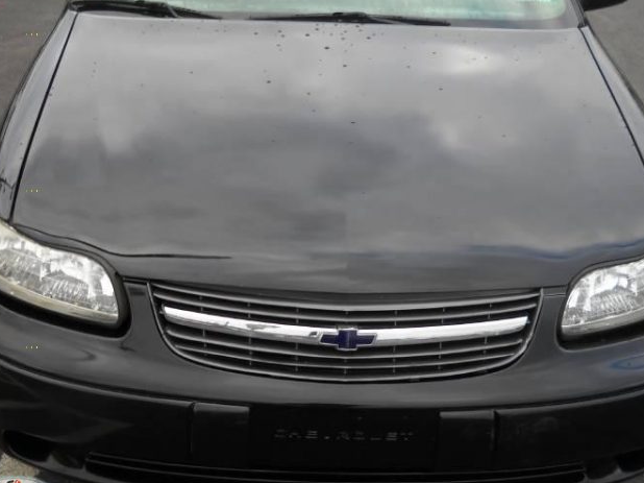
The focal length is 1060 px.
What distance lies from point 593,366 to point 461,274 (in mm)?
378

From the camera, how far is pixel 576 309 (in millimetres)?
2493

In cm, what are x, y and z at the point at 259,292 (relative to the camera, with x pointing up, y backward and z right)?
(-11, -240, -14)

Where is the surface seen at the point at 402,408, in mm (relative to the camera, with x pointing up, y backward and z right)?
(-369, -2363, 179)

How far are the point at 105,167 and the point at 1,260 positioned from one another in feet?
1.14

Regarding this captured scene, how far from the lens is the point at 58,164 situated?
2701 millimetres

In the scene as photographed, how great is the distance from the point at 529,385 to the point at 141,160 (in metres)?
1.12

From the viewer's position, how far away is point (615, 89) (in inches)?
125

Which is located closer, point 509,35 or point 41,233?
point 41,233

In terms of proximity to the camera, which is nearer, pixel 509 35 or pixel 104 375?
pixel 104 375

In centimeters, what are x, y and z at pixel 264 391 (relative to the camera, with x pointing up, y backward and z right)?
(-33, -237, -13)

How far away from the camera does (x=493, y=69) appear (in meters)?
3.24

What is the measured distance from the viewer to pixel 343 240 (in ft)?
8.12

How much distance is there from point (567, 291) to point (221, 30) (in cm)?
150

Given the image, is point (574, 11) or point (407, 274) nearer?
point (407, 274)

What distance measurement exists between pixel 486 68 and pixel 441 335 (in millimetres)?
1139

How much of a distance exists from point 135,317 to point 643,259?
1.22 meters

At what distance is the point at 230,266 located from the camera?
2.42 metres

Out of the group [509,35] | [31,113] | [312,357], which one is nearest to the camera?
[312,357]

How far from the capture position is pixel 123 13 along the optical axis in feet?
11.5

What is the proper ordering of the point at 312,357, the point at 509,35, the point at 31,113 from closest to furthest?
the point at 312,357 < the point at 31,113 < the point at 509,35

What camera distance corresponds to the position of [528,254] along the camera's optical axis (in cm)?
249

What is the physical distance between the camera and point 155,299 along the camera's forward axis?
2439mm
